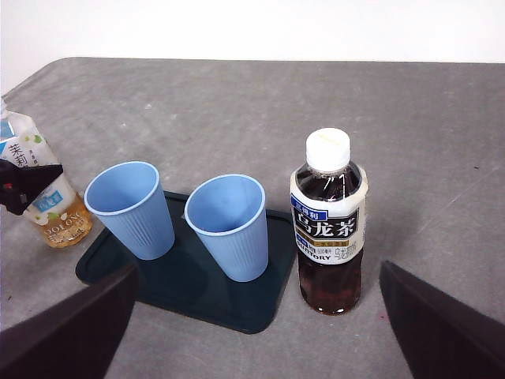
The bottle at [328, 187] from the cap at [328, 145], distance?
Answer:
Around 0.031 meters.
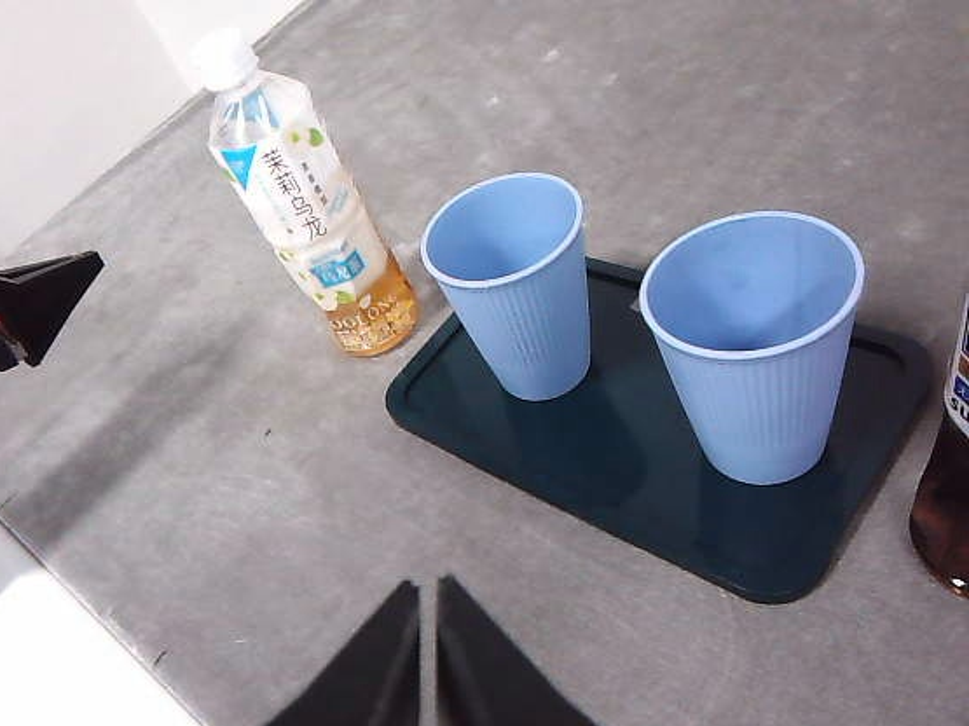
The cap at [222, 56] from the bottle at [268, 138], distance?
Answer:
Around 0.043 meters.
